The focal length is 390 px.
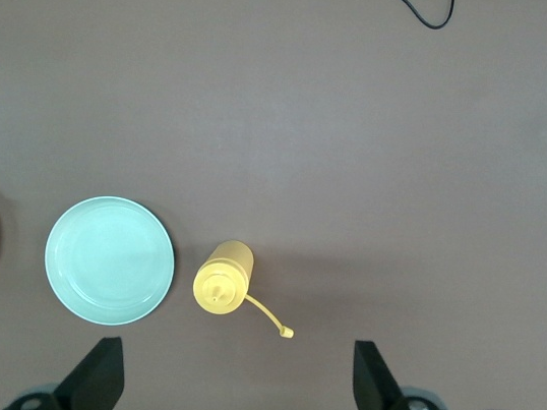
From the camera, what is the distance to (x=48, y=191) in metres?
0.612

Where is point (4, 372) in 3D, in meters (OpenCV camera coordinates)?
(-0.440, 0.275, 0.629)

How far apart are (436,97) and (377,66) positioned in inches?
4.01

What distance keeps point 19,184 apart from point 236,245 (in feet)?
1.179

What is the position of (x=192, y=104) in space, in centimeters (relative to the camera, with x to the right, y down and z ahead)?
(-12.5, -15.5, 60.4)

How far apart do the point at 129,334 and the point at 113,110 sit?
35.5cm

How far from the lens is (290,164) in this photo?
60.8 centimetres

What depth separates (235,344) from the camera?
2.050 ft

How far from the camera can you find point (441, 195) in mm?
611

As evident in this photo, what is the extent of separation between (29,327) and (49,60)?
1.394 ft

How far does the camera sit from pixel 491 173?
1.999ft

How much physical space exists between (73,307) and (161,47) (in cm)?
42.4

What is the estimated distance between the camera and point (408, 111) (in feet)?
1.983

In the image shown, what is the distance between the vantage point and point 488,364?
2.054 ft

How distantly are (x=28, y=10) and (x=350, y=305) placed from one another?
2.216ft

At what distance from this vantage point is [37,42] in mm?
598

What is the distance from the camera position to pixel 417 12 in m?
0.597

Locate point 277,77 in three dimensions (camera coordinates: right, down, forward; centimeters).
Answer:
(0.5, -19.4, 60.2)
